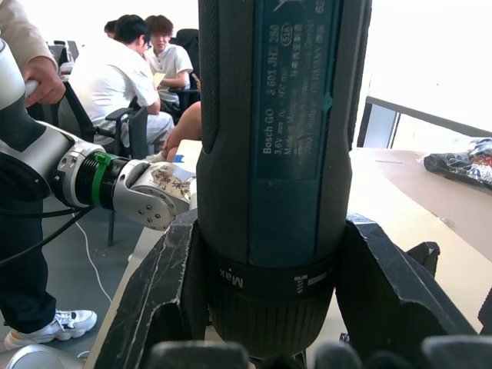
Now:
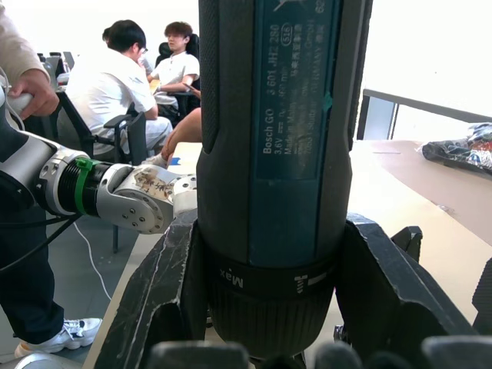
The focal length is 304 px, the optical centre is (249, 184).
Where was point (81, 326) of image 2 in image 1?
[73, 317]
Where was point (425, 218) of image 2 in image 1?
[426, 229]
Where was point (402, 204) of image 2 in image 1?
[403, 214]
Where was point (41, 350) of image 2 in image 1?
[32, 339]
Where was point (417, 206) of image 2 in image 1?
[417, 217]
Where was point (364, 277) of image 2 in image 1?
on the gripper
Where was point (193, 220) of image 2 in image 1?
on the gripper
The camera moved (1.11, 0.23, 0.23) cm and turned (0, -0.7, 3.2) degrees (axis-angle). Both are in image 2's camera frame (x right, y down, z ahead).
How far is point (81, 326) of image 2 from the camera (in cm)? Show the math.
Same point in image 1: (73, 317)
Lens distortion: small
With the camera's turn undone = (73, 317) rotated by (0, 0.7, -3.2) degrees = (86, 326)
Shift in x = 86 - 81 = 5 px, too small to triangulate
Depth ≈ 100.9 cm
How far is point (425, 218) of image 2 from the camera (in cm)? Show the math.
Same point in image 1: (426, 229)
Lens distortion: small
With the camera's turn undone = (426, 229) rotated by (0, 0.7, -3.2) degrees = (433, 219)
Shift in x = 433 - 425 = 8 px, too small to triangulate
Depth ≈ 39.2 cm
